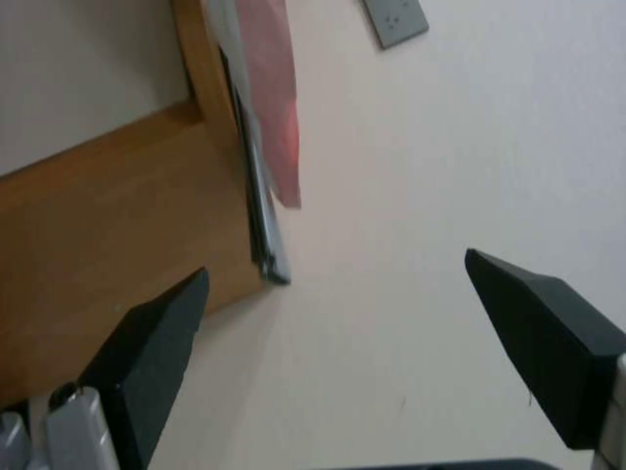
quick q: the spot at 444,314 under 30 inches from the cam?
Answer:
yes
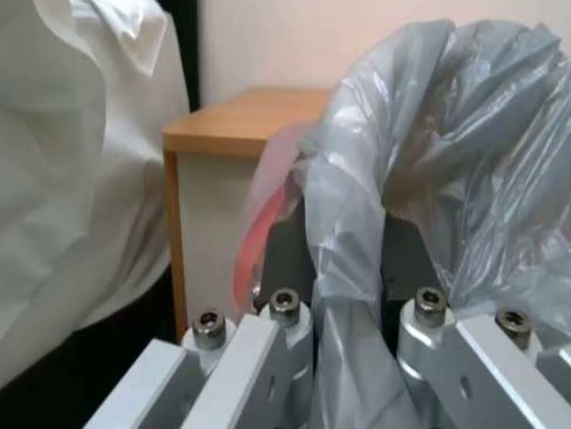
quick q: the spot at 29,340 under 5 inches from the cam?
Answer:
no
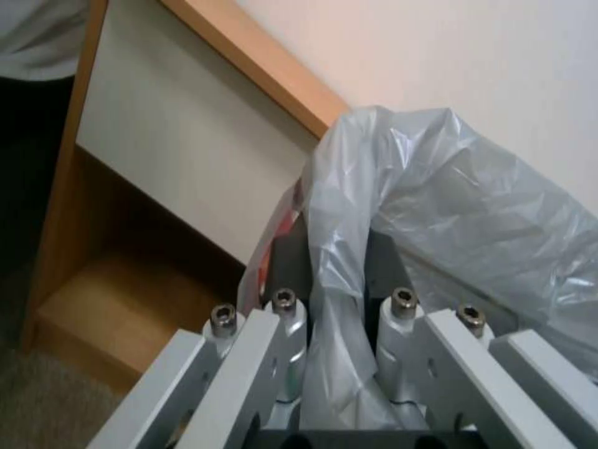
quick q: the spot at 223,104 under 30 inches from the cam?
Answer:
yes
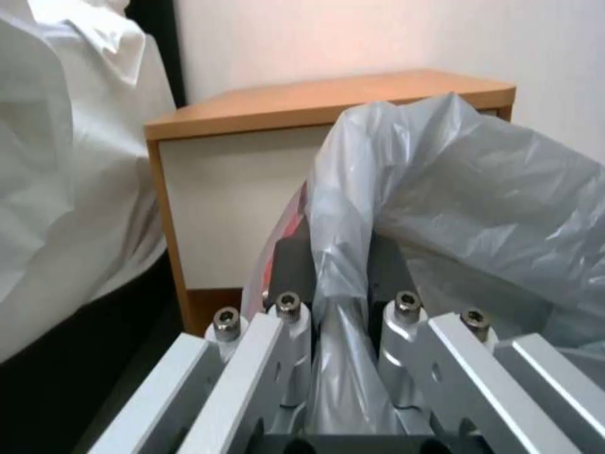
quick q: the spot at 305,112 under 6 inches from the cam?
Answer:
no
